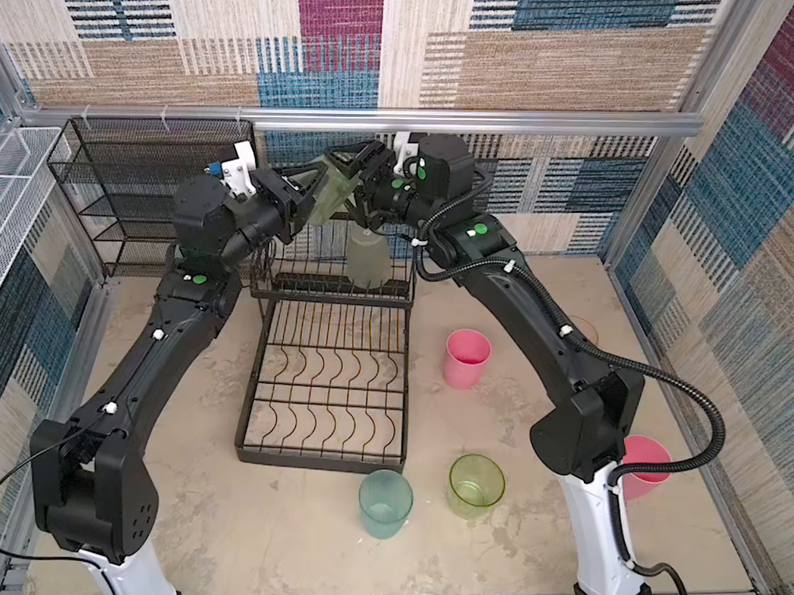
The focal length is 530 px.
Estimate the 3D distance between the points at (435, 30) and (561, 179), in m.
0.435
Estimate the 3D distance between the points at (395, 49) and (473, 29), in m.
0.128
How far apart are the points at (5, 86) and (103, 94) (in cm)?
15.2
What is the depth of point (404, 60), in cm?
91.2
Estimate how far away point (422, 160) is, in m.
0.630
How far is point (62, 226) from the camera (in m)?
1.123
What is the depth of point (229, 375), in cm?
104.9
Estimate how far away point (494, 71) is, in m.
0.935
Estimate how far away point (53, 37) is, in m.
0.862
